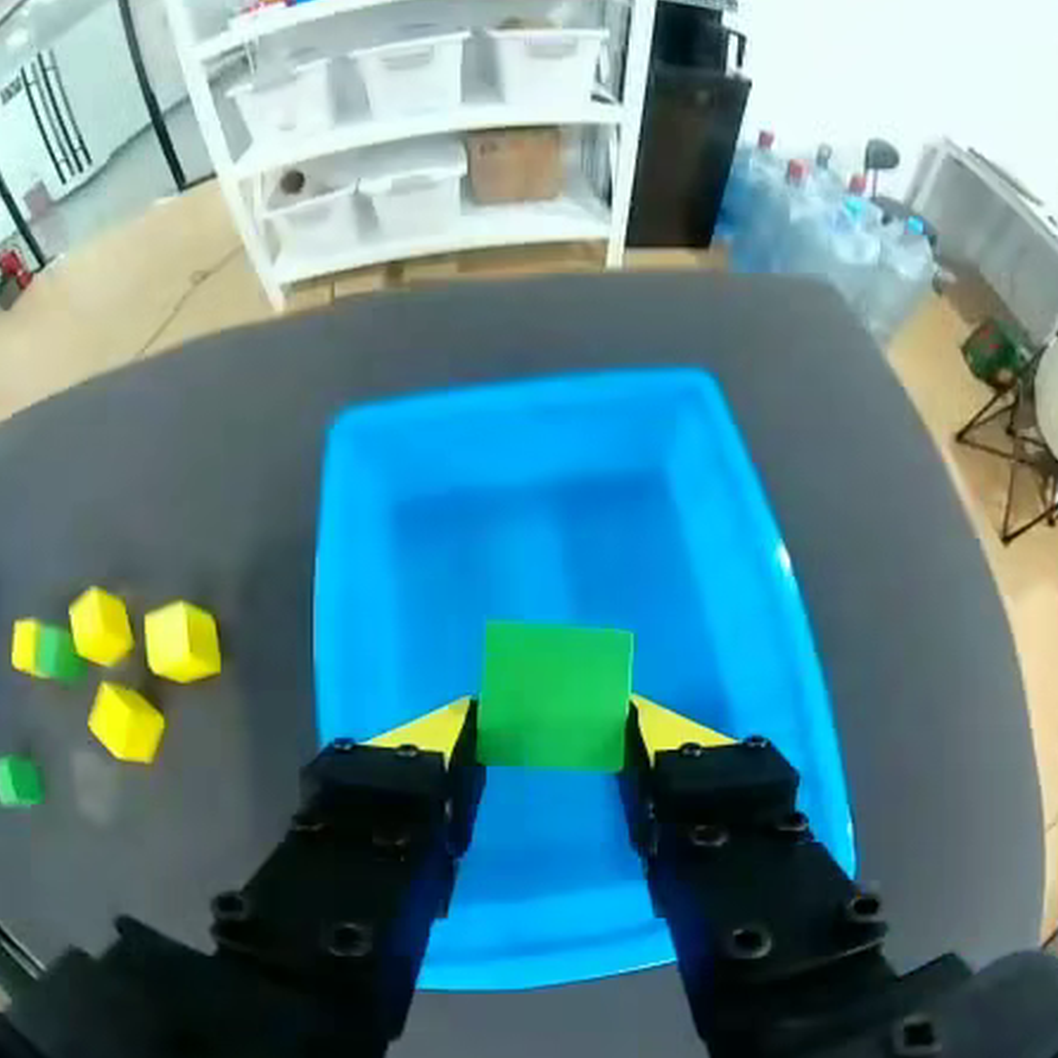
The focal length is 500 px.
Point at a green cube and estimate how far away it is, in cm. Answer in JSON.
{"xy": [556, 686], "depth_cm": 10.4}
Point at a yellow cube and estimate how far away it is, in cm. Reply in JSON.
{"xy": [181, 632], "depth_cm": 18.9}
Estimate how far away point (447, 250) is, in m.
1.285
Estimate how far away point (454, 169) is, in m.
1.056
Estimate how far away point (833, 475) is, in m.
0.280
